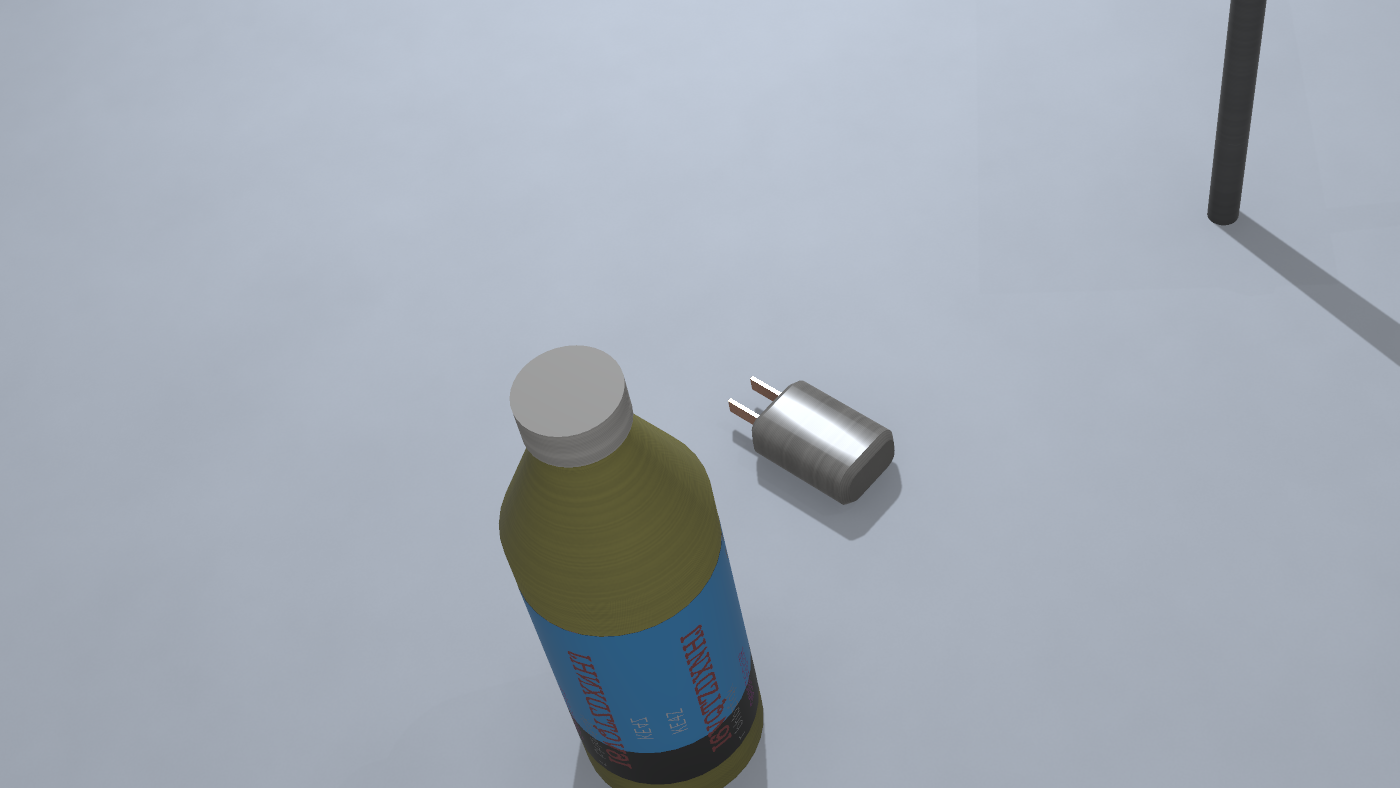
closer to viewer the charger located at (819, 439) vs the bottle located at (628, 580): bottle
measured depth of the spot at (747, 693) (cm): 55.9
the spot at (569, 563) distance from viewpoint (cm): 47.6
